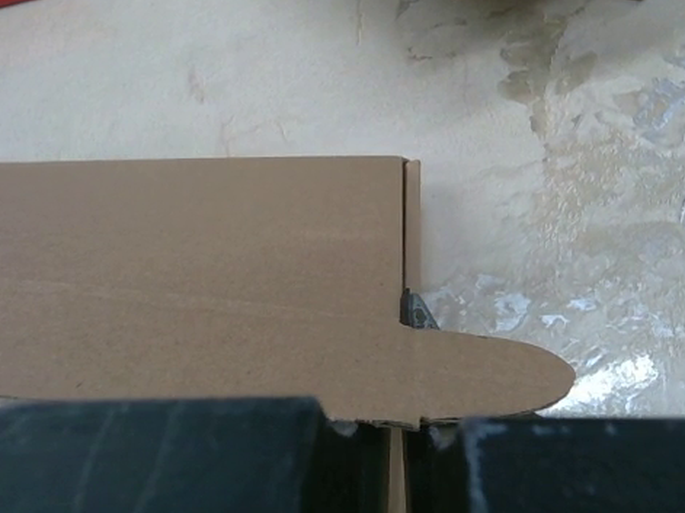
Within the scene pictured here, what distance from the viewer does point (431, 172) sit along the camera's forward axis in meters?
0.243

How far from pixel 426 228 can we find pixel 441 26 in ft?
0.369

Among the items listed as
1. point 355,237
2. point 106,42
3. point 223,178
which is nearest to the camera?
point 355,237

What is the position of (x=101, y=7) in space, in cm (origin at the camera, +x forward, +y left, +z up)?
(33.0, 13.6, 14.0)

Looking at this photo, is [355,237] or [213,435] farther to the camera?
[355,237]

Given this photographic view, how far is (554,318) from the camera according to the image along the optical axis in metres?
0.207

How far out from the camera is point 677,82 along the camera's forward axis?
0.777 ft

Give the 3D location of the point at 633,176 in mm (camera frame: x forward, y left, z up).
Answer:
(223, -120, 33)

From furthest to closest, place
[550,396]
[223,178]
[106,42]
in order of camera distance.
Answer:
[106,42] → [223,178] → [550,396]

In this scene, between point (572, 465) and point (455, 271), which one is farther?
point (455, 271)

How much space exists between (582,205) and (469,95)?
0.243 ft

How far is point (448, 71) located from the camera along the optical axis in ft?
0.865

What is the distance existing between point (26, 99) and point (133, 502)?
0.331 m

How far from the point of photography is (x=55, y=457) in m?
0.034

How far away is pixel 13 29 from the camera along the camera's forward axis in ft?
1.102

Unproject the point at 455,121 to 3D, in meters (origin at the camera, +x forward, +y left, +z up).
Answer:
(0.251, -0.051, 0.061)

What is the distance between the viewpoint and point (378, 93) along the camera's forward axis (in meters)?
0.267

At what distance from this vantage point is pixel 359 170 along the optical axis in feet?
0.689

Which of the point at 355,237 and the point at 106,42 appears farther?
the point at 106,42

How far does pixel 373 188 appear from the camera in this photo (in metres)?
0.202

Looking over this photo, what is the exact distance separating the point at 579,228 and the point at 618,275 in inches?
0.94

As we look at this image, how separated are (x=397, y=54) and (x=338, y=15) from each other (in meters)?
0.044

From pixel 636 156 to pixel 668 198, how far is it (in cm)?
2.3
